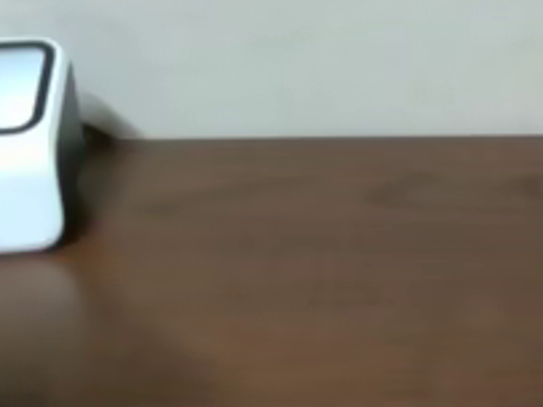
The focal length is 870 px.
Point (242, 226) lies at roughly 516 mm from the camera.
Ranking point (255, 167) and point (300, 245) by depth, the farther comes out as point (255, 167).
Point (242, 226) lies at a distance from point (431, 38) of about 191 mm.
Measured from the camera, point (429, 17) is 582 mm away.
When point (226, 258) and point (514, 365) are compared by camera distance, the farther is point (226, 258).
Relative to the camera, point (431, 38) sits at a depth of 588 mm.
